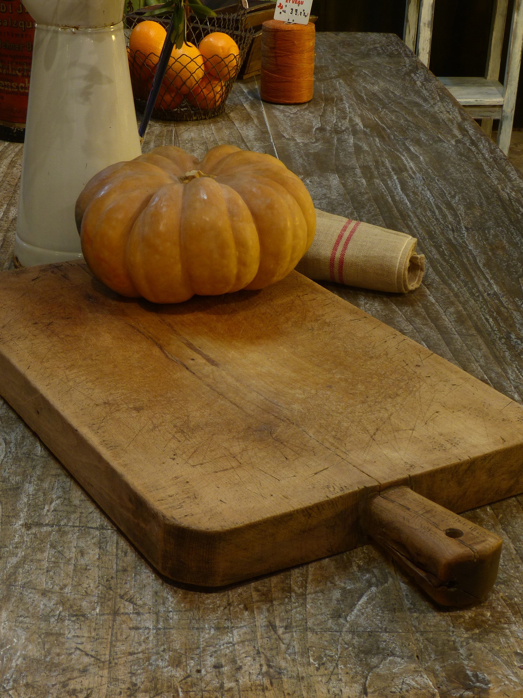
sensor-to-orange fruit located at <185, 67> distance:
1.778 meters
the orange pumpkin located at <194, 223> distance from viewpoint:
1.185 meters
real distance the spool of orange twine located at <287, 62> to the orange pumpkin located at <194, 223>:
0.825 meters
